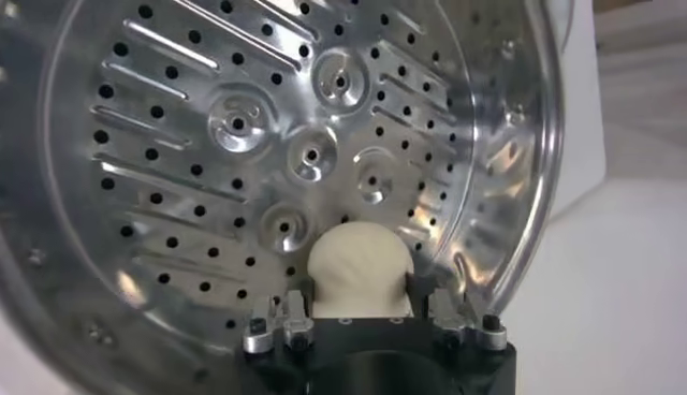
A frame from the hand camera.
From where this photo was taken, how far away is the surface at (556, 71) (centimetres)? Don't use digits.
twenty-two centimetres
What distance separates the perforated tray at (280, 161) from the camera (centimetres)? Don't use digits.
twenty-three centimetres
How far does the bun at (359, 269) lie from the point of view of this shot (centimetres)? Don't use digits.
twenty-three centimetres
